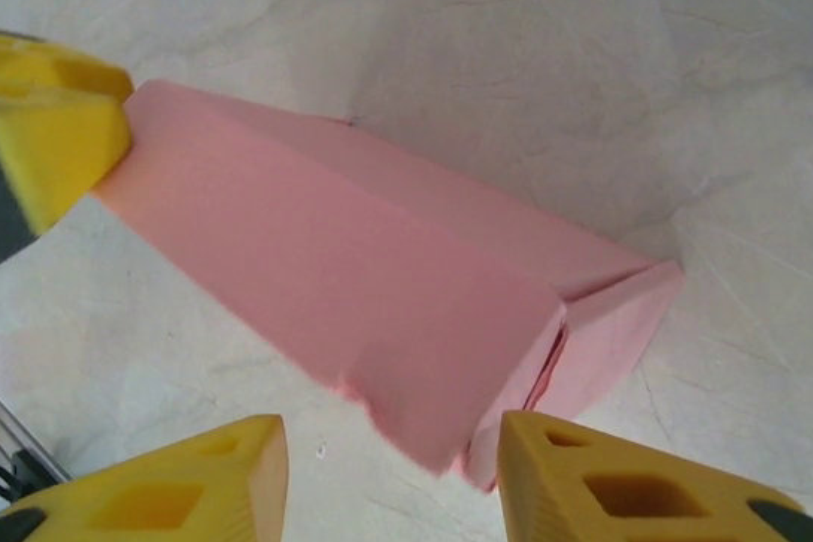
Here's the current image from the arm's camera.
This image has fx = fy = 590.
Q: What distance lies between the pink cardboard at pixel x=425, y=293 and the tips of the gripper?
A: approximately 3.3 centimeters
